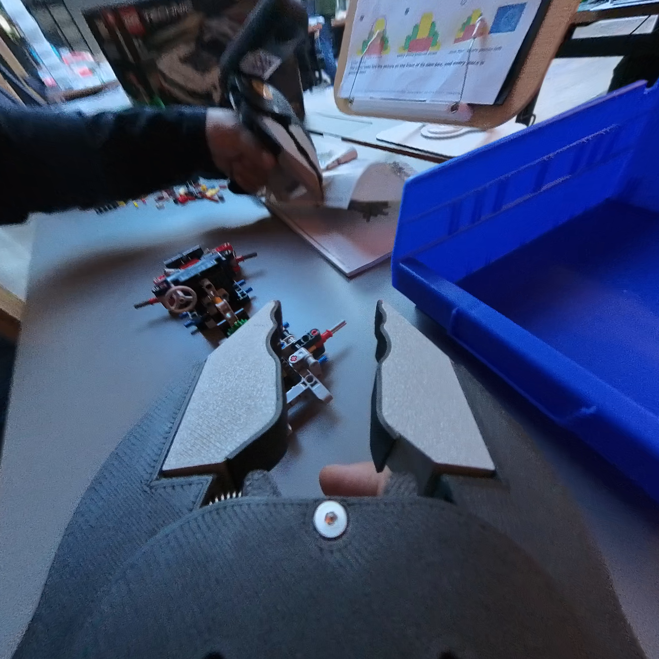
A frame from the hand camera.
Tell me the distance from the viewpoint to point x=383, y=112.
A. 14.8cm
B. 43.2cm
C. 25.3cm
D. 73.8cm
B.
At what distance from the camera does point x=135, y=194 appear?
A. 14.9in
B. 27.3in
A.
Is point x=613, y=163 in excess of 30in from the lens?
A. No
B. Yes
A.
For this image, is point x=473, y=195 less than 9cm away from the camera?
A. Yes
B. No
B.
